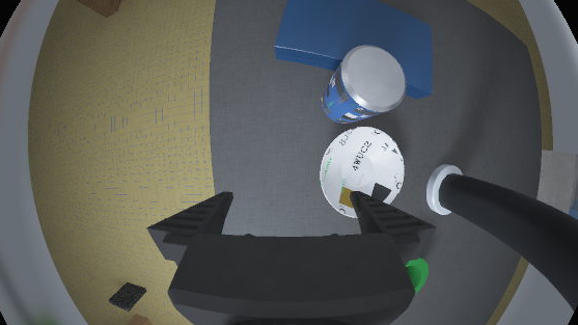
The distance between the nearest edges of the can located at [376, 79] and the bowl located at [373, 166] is 0.8cm.
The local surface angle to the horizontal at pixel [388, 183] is 41 deg.
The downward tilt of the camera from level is 85 deg.
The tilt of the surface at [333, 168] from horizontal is 37 deg.
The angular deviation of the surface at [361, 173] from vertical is 90 deg.
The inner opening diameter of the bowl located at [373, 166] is 12.2cm.
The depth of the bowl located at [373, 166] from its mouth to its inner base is 3.1cm.
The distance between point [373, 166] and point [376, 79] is 15.8cm.
